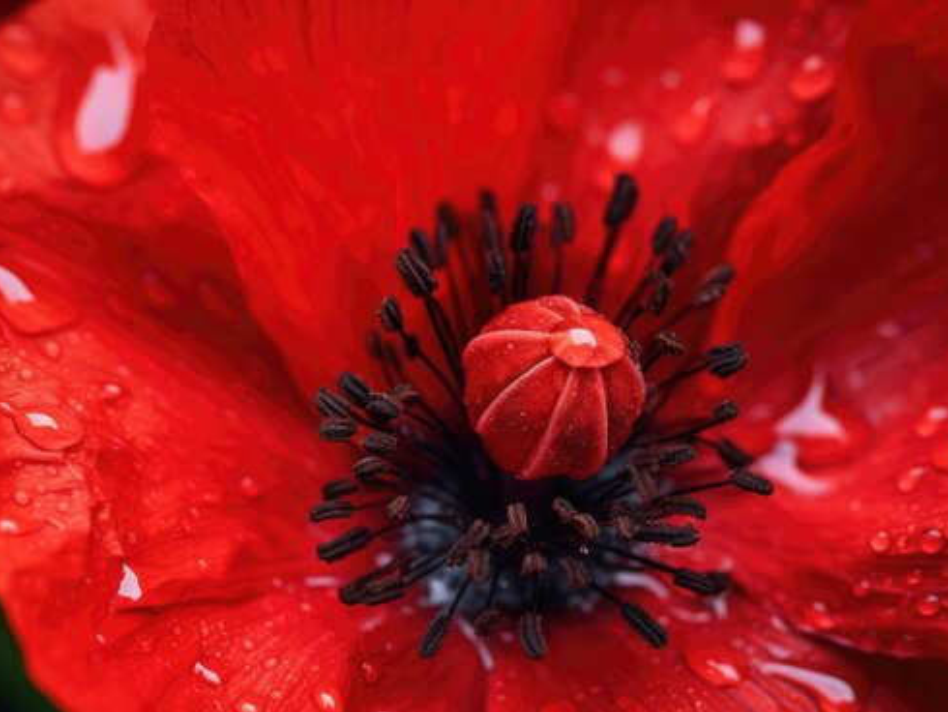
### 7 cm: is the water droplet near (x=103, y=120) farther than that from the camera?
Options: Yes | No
Yes

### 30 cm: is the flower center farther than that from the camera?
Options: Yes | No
No

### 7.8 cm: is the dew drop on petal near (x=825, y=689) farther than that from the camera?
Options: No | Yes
Yes

